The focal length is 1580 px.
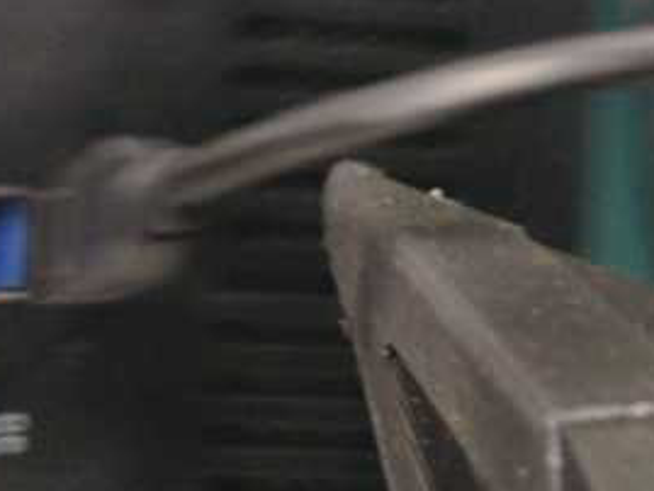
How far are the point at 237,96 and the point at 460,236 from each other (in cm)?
7.5

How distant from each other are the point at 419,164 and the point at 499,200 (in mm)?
12

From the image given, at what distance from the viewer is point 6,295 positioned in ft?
0.620

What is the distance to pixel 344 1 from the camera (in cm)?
19.9

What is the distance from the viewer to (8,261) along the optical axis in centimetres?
18.9

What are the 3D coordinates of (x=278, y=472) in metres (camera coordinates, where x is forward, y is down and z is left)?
(0.199, 0.028, 0.006)

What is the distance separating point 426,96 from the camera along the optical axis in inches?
5.61

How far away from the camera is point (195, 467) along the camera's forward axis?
0.644 ft

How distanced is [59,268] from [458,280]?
88 mm

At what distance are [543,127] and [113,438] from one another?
0.068 m

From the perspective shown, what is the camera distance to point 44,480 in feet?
0.628

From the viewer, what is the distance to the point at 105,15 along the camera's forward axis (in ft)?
0.627

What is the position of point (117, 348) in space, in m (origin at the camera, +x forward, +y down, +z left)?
(0.193, 0.013, 0.026)

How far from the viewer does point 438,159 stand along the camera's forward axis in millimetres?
203

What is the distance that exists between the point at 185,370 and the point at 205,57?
0.127ft

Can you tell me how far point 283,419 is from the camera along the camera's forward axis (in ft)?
0.652

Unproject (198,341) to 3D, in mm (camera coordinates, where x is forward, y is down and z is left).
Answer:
(195, 12, 16)

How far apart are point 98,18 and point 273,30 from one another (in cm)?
2.2
